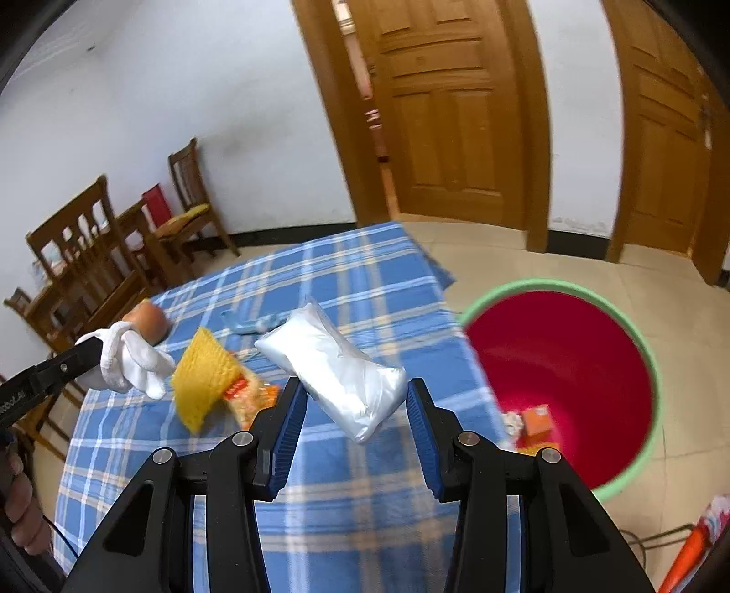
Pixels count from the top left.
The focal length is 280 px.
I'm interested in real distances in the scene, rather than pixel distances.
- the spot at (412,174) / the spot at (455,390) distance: 157.0 centimeters
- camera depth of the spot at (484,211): 137.0 centimeters
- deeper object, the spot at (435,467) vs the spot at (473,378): The spot at (473,378)
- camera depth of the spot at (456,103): 104.4 centimeters
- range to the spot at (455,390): 20.0 centimeters
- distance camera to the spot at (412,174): 149.0 centimeters
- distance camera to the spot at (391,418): 19.5 centimeters
